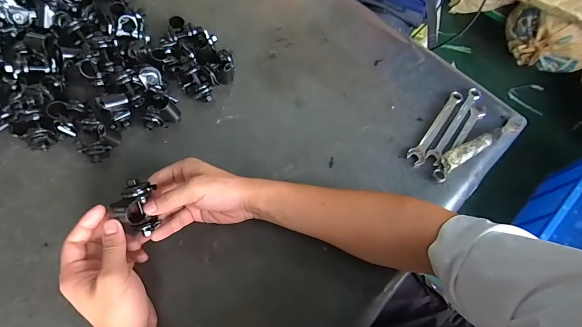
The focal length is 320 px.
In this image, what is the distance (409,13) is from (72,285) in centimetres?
80.9

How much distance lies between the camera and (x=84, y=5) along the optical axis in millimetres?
530

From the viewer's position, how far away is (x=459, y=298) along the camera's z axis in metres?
0.328

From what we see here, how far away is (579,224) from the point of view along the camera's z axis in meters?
1.151

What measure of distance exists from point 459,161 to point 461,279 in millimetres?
200

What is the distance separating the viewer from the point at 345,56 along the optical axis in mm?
557

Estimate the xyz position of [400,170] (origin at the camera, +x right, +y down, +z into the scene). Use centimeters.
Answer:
(16.4, 1.1, 47.9)

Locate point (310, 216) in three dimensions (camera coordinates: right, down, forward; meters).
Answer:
(0.023, 0.064, 0.390)

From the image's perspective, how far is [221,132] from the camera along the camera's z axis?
493mm

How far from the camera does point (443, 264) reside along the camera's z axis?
34.4 cm

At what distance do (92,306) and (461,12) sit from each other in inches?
66.58

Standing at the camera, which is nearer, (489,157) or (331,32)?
(489,157)

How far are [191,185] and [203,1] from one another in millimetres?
395

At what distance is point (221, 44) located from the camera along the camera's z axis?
0.548 m

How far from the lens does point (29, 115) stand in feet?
1.478

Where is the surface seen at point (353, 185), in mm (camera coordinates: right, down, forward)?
(90, 32, 466)

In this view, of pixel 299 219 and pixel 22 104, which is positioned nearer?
pixel 299 219

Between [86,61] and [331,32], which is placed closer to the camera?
[86,61]

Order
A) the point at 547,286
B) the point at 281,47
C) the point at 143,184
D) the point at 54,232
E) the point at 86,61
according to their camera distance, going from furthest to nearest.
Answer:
1. the point at 281,47
2. the point at 86,61
3. the point at 54,232
4. the point at 143,184
5. the point at 547,286

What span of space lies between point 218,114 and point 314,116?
0.497 feet

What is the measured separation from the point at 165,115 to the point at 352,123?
0.941ft

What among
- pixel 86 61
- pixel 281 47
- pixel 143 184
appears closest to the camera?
pixel 143 184

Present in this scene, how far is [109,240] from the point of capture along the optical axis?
1.132 ft
